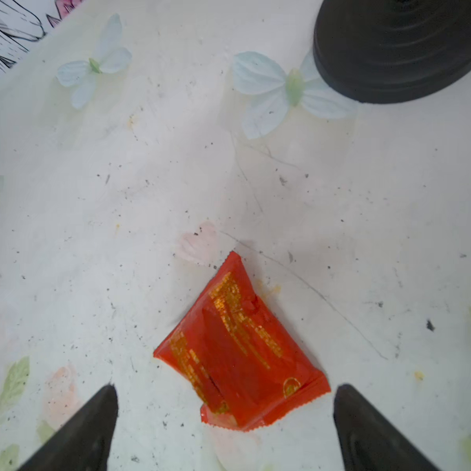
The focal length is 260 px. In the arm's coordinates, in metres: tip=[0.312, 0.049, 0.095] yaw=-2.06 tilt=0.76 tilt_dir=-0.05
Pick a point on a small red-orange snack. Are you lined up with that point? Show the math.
Small red-orange snack: pixel (239, 347)
Where the gripper would land if lowered vertically: (264, 366)
Gap right in the image ≈ -0.014 m
Gap up in the image ≈ 0.009 m
Image right, in the arm's axes = (cos(yaw), sin(yaw)) = (cos(-2.06), sin(-2.06)) = (-0.470, -0.883)
Image up, in the arm's axes = (-sin(yaw), cos(yaw)) = (0.883, -0.470)
Move = gap right × image right + gap up × image up = -0.014 × (-0.470, -0.883) + 0.009 × (0.883, -0.470) = (0.015, 0.008) m
New position = tip + move = (0.312, 0.049) + (0.015, 0.008) = (0.327, 0.057) m
Distance to move = √(0.015² + 0.008²) = 0.017 m
Lined up (within 0.02 m)? 0.017 < 0.02, so yes
